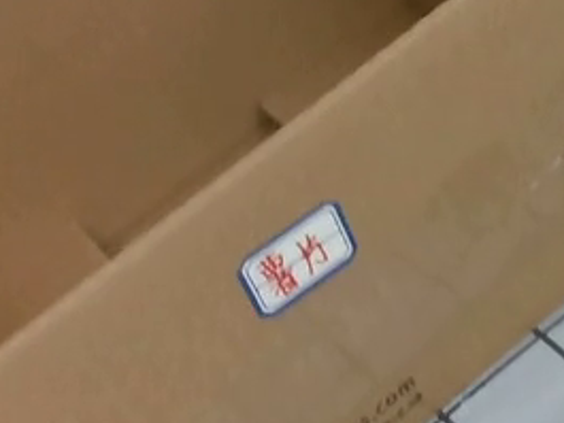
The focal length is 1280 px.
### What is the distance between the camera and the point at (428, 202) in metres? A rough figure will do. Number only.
0.42

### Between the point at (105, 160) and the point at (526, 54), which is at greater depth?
point at (105, 160)

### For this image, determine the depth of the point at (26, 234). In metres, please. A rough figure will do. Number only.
0.59

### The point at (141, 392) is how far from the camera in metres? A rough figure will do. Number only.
0.39

